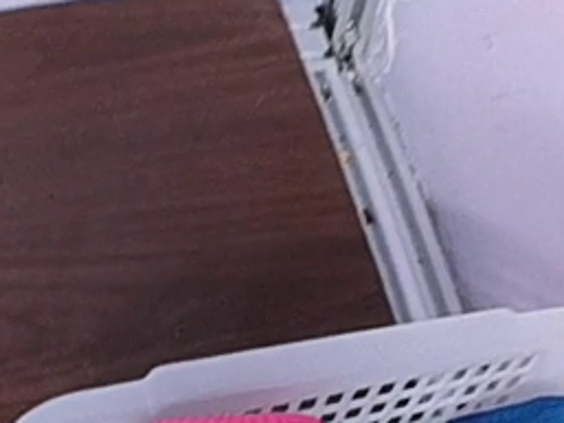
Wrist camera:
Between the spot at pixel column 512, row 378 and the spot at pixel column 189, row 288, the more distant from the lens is the spot at pixel column 189, row 288.
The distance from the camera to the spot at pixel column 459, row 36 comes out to 42.7 cm.
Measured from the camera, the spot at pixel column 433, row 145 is 48.0 cm away.
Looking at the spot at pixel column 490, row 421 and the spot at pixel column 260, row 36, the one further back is the spot at pixel column 260, row 36.
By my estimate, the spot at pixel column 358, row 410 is 27.5 cm from the camera.
